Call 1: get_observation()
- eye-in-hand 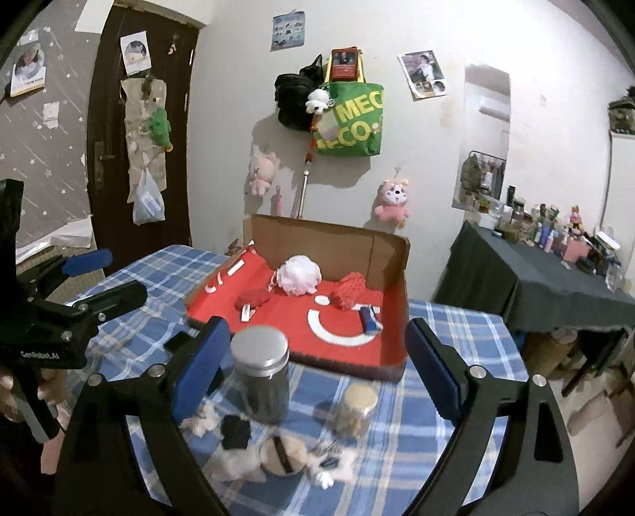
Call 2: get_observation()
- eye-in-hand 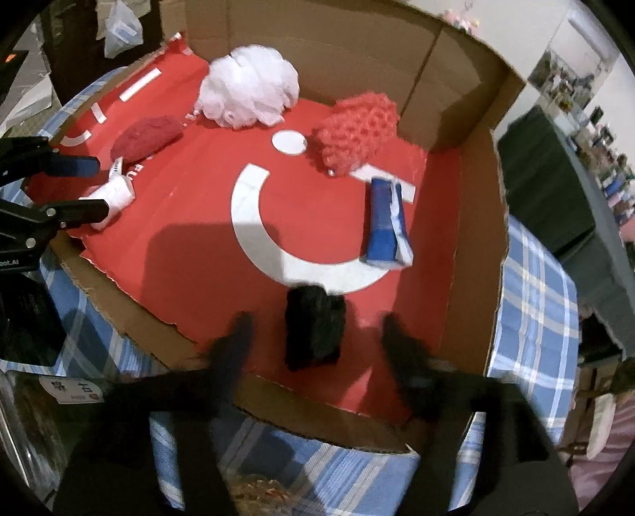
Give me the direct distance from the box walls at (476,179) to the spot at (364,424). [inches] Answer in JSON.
{"value_in": 7.1}
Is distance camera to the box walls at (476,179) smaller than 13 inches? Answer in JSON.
{"value": true}
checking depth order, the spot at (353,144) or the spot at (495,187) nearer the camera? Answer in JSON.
{"value": "spot at (495,187)"}
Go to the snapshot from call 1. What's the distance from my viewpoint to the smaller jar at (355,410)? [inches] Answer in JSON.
{"value_in": 8.0}
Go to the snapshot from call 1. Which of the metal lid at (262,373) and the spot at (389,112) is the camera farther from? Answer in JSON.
{"value": "spot at (389,112)"}
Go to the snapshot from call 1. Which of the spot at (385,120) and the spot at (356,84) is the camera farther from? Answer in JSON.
{"value": "spot at (385,120)"}
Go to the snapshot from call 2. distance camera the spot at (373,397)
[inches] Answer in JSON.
{"value_in": 5.0}
